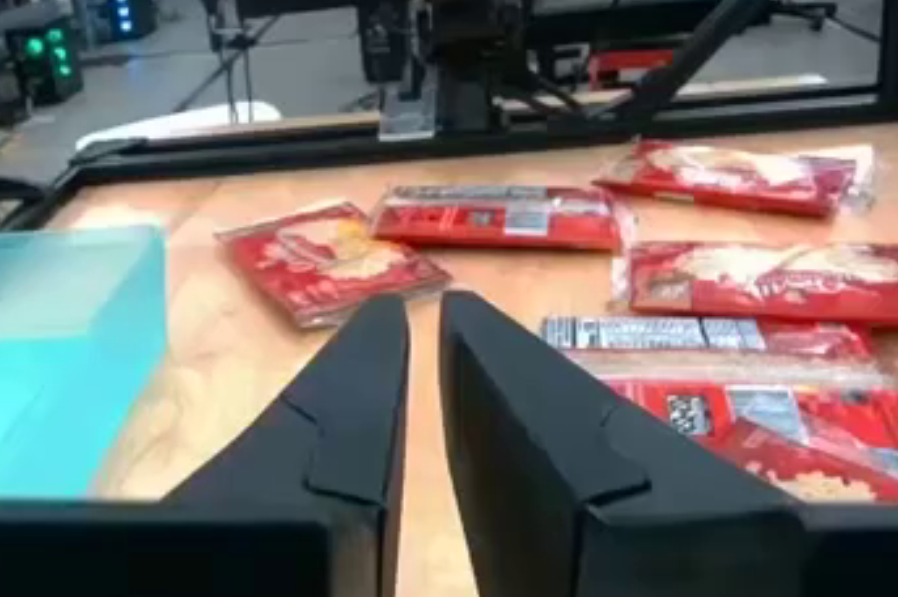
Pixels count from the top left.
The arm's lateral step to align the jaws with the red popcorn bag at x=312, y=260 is 3.2 centimetres to the left.
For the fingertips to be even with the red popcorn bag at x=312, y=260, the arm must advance 40.6 centimetres.
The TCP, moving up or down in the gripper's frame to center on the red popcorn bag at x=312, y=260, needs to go 17.2 centimetres down.
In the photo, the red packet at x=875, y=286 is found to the right of the gripper.
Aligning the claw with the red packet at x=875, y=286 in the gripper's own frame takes 25.7 centimetres to the right and 13.3 centimetres down.
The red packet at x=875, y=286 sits 42.4 centimetres from the camera.
